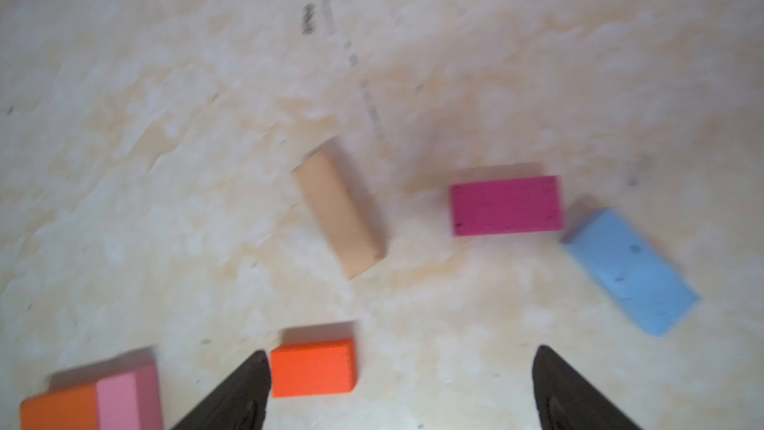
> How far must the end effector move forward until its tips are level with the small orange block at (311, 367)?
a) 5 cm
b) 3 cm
a
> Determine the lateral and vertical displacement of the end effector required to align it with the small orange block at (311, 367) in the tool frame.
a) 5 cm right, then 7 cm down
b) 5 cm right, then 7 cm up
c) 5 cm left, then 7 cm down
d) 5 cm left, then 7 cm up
c
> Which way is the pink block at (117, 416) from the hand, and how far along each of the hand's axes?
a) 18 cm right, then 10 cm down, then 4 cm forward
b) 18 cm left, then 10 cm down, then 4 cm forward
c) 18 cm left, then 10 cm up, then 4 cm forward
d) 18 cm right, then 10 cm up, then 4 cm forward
b
